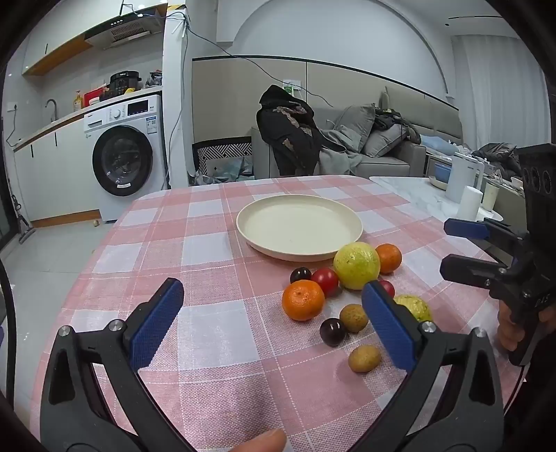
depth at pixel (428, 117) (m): 2.40
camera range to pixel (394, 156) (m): 1.87
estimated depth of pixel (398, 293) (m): 0.23
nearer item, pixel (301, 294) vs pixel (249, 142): pixel (301, 294)
